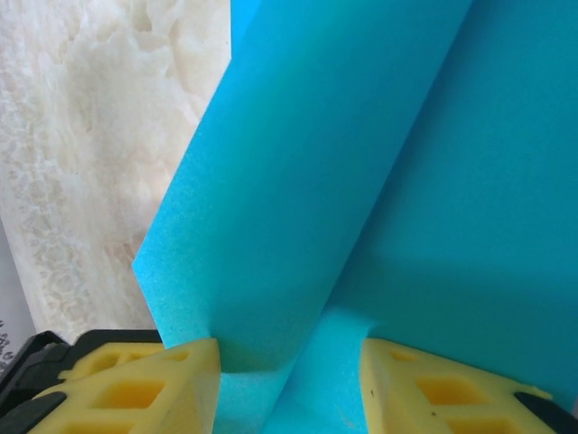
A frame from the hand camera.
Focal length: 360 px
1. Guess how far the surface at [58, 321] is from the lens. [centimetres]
The distance from the camera to the surface at [58, 321] is 40.0 cm.
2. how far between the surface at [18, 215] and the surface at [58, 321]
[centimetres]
The Euclidean distance from the surface at [18, 215] to the surface at [58, 321] measures 13.0 cm.
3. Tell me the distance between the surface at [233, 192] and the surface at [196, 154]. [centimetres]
The 3D distance between the surface at [233, 192] and the surface at [196, 154] comes to 1.1 cm.
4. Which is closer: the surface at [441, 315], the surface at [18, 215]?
Out of the surface at [441, 315] and the surface at [18, 215], closest to the camera is the surface at [441, 315].
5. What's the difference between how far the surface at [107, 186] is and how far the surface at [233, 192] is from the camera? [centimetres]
How much farther the surface at [107, 186] is than the surface at [233, 192] from the camera: 11.9 cm.
